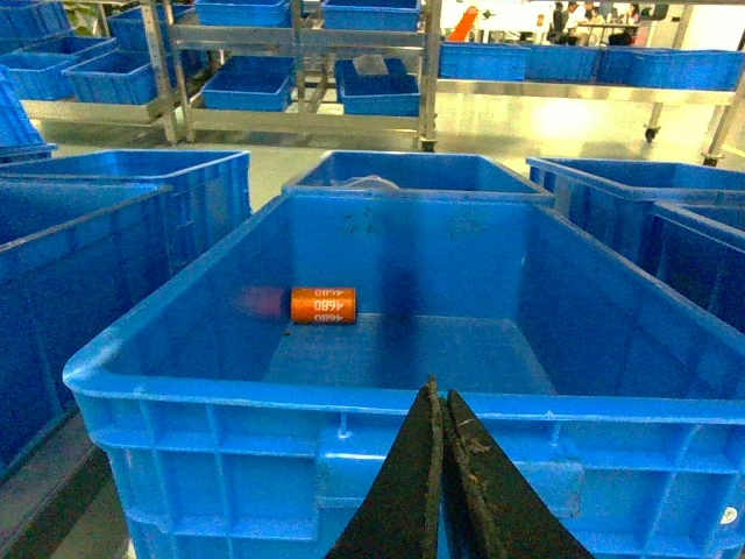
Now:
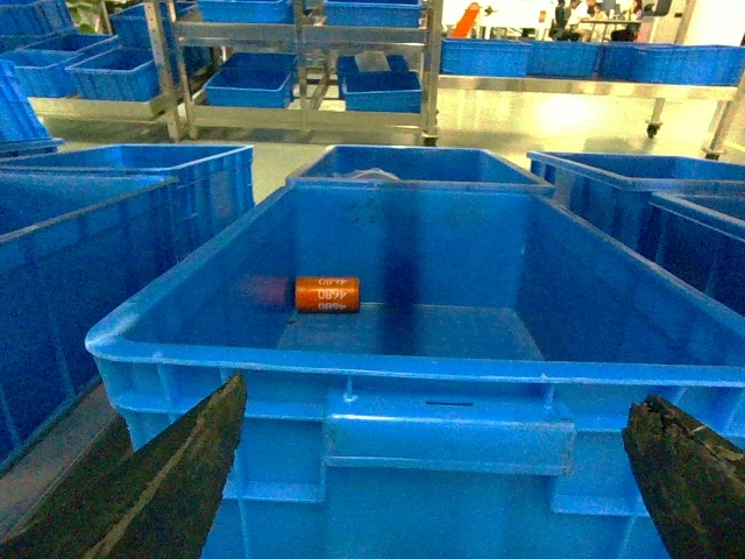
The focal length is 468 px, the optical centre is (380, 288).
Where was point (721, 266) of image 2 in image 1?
[725, 279]
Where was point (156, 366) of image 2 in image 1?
[138, 401]
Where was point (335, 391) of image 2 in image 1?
[329, 427]
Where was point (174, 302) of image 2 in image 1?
[161, 325]
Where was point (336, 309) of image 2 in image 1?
[333, 320]
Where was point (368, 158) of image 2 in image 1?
[366, 165]
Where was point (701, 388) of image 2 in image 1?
[716, 425]
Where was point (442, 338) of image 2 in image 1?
[441, 350]
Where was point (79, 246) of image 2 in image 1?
[68, 259]
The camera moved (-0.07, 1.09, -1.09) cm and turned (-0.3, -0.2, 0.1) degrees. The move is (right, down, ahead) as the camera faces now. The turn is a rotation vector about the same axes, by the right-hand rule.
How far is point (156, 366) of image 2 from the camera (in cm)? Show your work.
Match in image 1: (138, 401)
Lens distortion: small
Corrected for the turn = (138, 401) rotated by (0.3, 0.2, -0.1) degrees = (141, 399)
Shift in y = 399 - 366 = 33 px
Pixels from centre = 399 - 288 = 111 px
Depth = (focal length * move down - pixels from centre * move ahead) / shift = (468 * 1.09 - 111 * (-1.09)) / 33 = (510.12 - (-120.99)) / 33 = 631.11 / 33 = 19.1 cm
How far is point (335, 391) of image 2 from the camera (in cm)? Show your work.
Match in image 1: (329, 427)
Lens distortion: small
Corrected for the turn = (329, 427) rotated by (0.3, 0.2, -0.1) degrees = (331, 424)
Shift in y = 424 - 391 = 33 px
Pixels from centre = 424 - 288 = 136 px
Depth = (focal length * move down - pixels from centre * move ahead) / shift = (468 * 1.09 - 136 * (-1.09)) / 33 = (510.12 - (-148.24)) / 33 = 658.36 / 33 = 20.0 cm
